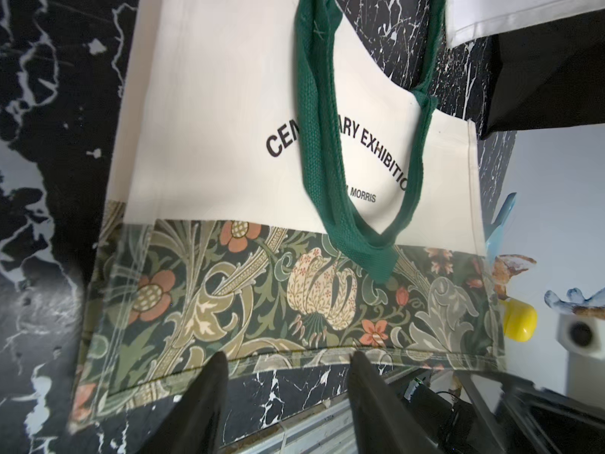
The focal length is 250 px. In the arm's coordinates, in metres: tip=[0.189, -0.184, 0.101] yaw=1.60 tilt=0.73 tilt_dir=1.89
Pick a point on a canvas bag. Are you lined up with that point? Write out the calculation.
Canvas bag: at (213, 161)
Where the gripper would land if it went straight down: (205, 282)
Gap right in the image: about 0.013 m
Gap up in the image: about 0.066 m
Image right, in the arm's axes = (cos(yaw), sin(yaw)) = (cos(1.60), sin(1.60)) = (-0.029, 1.000)
Image up, in the arm's axes = (-sin(yaw), cos(yaw)) = (-1.000, -0.029)
Move = gap right * image right + gap up * image up = 0.013 * (-0.029, 1.000) + 0.066 * (-1.000, -0.029) = (-0.066, 0.011) m
Goal = tip + move = (0.189, -0.184) + (-0.066, 0.011) = (0.123, -0.173) m
Distance to move = sqrt((-0.066)^2 + 0.011^2) = 0.067 m
Lined up (within 0.02 m)? 0.067 >= 0.02, so no
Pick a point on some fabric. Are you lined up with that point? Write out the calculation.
Fabric: at (475, 17)
Where the gripper would land if it went straight down: (205, 282)
Gap right in the image: about 0.333 m
Gap up in the image: about 0.203 m
Image right, in the arm's axes = (cos(yaw), sin(yaw)) = (cos(1.60), sin(1.60)) = (-0.029, 1.000)
Image up, in the arm's axes = (-sin(yaw), cos(yaw)) = (-1.000, -0.029)
Move = gap right * image right + gap up * image up = 0.333 * (-0.029, 1.000) + 0.203 * (-1.000, -0.029) = (-0.213, 0.327) m
Goal = tip + move = (0.189, -0.184) + (-0.213, 0.327) = (-0.024, 0.143) m
Distance to move = sqrt((-0.213)^2 + 0.327^2) = 0.390 m
Lined up (within 0.02 m)? 0.390 >= 0.02, so no
